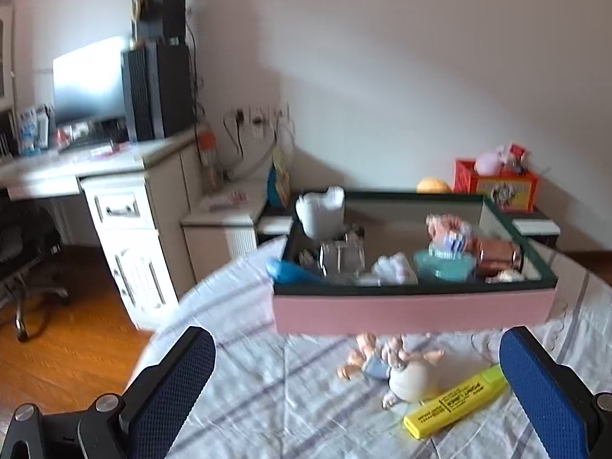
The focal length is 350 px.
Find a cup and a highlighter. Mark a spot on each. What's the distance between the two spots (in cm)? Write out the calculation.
Cup: at (320, 211), depth ≈ 38.5 cm
Highlighter: at (456, 400), depth ≈ 23.5 cm
Difference in the image plane ≈ 19.2 cm
Depth difference = 38.5 - 23.5 = 15.0 cm
Straight-line distance = √(difference in the image plane² + depth difference²) = √(19.2² + 15.0²) = 24.4 cm
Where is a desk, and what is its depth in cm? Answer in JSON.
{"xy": [82, 174], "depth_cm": 90.2}
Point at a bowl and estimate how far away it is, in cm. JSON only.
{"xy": [443, 264], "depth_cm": 36.5}
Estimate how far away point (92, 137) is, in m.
1.22
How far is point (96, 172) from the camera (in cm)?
90.2
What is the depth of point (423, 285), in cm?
30.0
